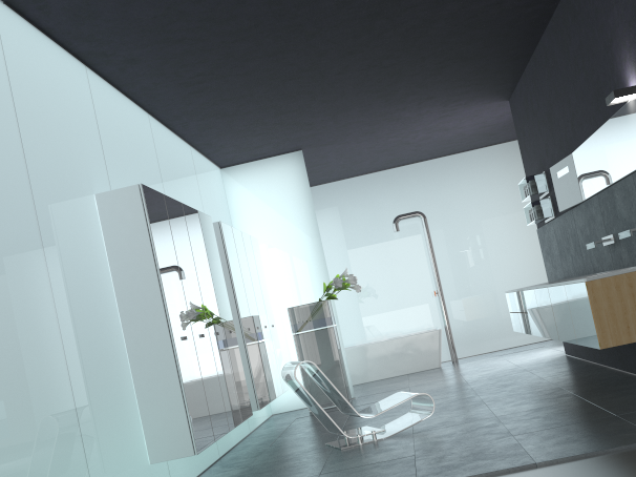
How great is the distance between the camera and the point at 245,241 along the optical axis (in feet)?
40.1

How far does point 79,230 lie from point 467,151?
11693mm

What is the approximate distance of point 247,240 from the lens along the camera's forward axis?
12.4 metres

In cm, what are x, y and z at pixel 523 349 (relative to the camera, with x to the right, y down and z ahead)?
(361, 195, 1632)

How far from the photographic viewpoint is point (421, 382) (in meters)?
13.9

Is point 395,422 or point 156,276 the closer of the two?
point 156,276

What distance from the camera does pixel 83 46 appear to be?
7.70 meters

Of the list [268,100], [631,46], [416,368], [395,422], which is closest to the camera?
[631,46]

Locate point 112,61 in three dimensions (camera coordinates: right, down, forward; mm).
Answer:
(-1791, -1539, 8214)

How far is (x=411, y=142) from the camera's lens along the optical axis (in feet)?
50.7

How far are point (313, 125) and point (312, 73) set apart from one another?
2.58 m

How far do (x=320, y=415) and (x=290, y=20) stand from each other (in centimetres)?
361

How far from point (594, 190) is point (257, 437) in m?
4.82

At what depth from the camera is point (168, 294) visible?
24.7 feet

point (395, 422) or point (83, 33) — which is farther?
point (395, 422)

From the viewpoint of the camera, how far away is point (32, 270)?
5866 millimetres

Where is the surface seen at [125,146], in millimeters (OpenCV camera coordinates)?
(-1821, -865, 8851)

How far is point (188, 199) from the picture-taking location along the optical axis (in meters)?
11.2

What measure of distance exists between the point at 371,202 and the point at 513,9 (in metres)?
8.59

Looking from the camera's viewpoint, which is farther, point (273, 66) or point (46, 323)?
point (273, 66)

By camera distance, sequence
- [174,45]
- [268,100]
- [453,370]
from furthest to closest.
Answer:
[453,370] > [268,100] > [174,45]

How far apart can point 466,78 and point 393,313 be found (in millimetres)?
6692

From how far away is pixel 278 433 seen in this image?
11.0 m
